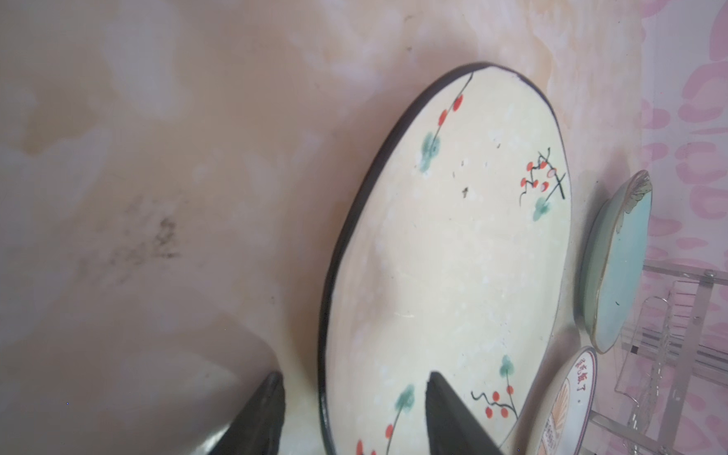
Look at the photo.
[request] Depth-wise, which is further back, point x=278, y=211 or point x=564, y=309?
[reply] Point x=564, y=309
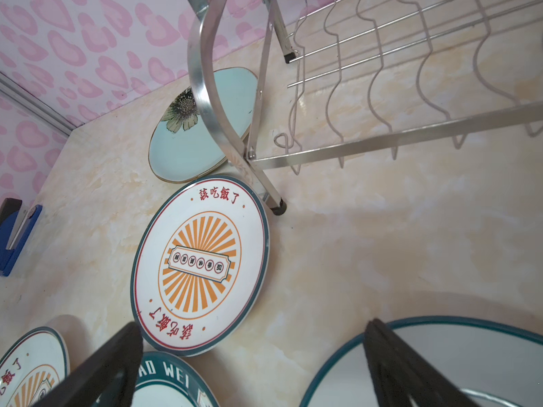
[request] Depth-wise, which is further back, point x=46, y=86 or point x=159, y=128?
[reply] Point x=46, y=86
